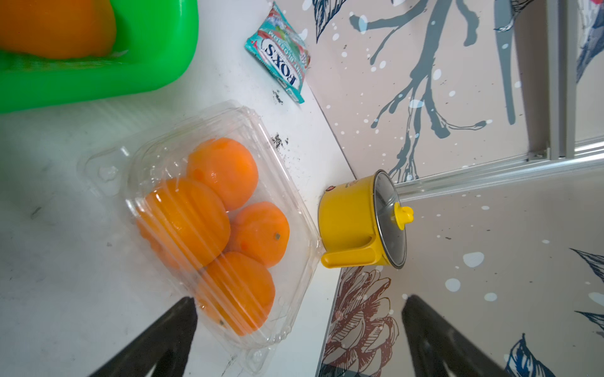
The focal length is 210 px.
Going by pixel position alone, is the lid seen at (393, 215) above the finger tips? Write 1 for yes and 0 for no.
1.
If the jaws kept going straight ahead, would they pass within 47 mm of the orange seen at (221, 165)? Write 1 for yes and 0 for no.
0
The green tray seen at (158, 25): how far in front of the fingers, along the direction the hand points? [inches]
5.7 in in the pointing direction.
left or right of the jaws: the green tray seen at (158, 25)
Left, judging by the image.
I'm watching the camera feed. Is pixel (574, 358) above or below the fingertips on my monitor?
In the image, pixel (574, 358) is below the fingertips.
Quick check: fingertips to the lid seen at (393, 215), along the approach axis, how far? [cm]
25.7 cm or so.
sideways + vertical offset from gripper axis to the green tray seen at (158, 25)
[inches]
Move the gripper 4.6 in to the left and 4.7 in up.
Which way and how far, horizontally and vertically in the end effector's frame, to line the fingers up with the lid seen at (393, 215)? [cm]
Aligning the claw with the lid seen at (393, 215) in the gripper's frame takes 16.4 cm to the right and 12.5 cm down.
